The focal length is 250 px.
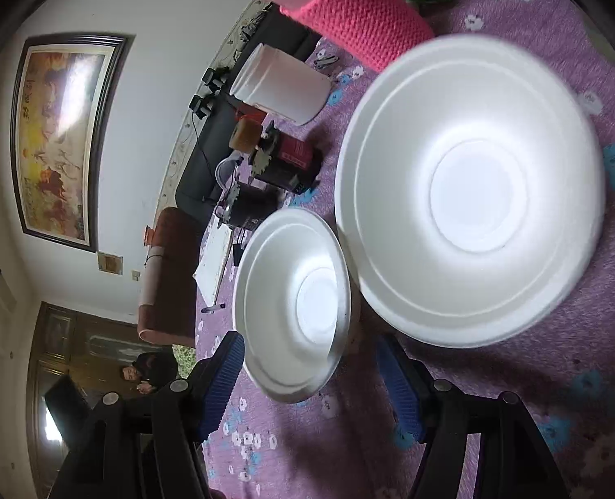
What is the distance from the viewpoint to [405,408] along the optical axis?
7.1 cm

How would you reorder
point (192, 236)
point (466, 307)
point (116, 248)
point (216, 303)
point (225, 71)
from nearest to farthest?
point (466, 307)
point (216, 303)
point (225, 71)
point (192, 236)
point (116, 248)

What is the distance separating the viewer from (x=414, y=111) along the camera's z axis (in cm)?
11.1

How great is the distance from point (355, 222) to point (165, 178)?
181.7 cm

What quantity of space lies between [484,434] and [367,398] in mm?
91

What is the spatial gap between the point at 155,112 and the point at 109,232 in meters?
1.177

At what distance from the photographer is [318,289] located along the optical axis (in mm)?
188

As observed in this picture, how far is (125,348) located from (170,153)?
2.557 m

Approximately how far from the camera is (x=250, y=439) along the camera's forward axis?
0.228m

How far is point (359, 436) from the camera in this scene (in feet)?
0.413

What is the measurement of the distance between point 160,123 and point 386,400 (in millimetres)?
1718

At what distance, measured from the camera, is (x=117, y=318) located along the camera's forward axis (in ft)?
8.367

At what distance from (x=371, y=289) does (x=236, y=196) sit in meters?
0.221

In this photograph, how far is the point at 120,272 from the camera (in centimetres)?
208.4

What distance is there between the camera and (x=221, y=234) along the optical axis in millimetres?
479

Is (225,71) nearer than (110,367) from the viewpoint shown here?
Yes

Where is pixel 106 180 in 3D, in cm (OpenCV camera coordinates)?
(-146.4, -54.6, 136.6)

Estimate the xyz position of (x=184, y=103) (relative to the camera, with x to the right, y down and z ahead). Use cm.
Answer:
(-73.0, -88.8, 119.7)

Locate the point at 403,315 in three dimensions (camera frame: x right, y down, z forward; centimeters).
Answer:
(4.0, 2.7, 9.6)

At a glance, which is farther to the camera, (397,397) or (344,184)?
(344,184)

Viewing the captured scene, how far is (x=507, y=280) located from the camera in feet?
0.252

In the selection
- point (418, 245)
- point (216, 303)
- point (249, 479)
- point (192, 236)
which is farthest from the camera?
point (192, 236)
